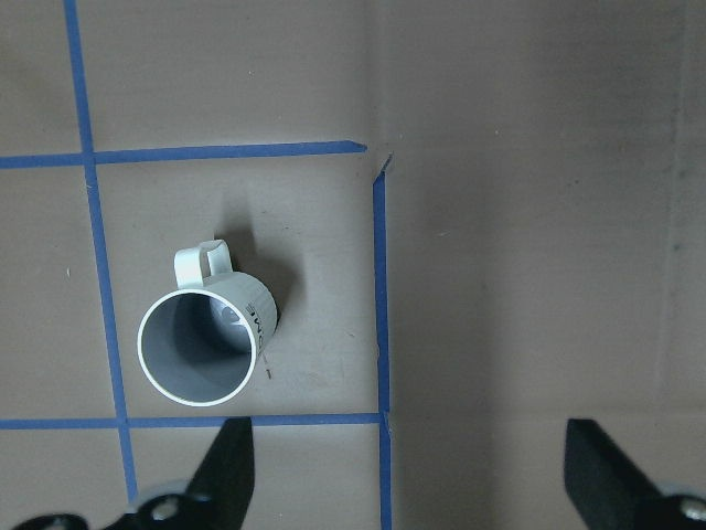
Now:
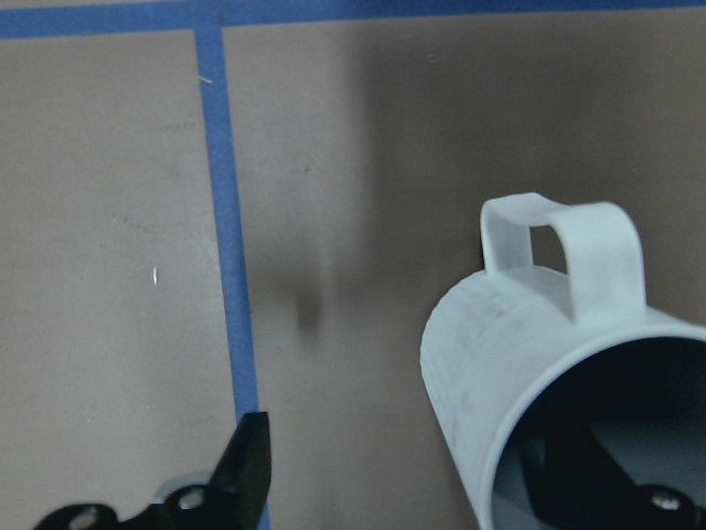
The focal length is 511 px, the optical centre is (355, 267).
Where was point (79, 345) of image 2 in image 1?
[34, 304]
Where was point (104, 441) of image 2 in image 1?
[45, 352]
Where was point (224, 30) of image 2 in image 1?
[96, 165]
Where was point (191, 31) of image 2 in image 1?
[81, 166]
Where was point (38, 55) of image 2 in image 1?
[18, 175]
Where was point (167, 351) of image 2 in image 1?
[74, 309]
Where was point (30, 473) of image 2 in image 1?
[11, 365]
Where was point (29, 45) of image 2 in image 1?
[14, 171]
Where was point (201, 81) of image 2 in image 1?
[87, 187]
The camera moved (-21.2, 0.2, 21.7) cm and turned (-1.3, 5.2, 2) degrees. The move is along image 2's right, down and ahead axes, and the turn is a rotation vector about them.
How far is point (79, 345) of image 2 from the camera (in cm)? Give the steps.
Match in image 1: (34, 304)
Lens distortion: small
Without the rotation = (34, 304) rotated by (1.3, -5.2, -2) degrees = (-33, 307)
Shift in x = -33 - 79 = -112 px
Pixels from centre = -33 - 355 = -388 px
Depth = (focal length * move right - pixels from centre * move ahead) / shift = (511 * (-21.2) - (-388) * 21.7) / (-112) = (-10833.2 - (-8419.6)) / (-112) = -2413.6 / (-112) = 21.6 cm
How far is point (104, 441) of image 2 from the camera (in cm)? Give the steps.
Match in image 1: (45, 352)
Lens distortion: small
Without the rotation = (45, 352) rotated by (1.3, -5.2, -2) degrees = (-18, 357)
Shift in x = -18 - 104 = -122 px
Pixels from centre = -18 - 355 = -373 px
Depth = (focal length * move right - pixels from centre * move ahead) / shift = (511 * (-21.2) - (-373) * 21.7) / (-122) = (-10833.2 - (-8094.1)) / (-122) = -2739.1 / (-122) = 22.5 cm
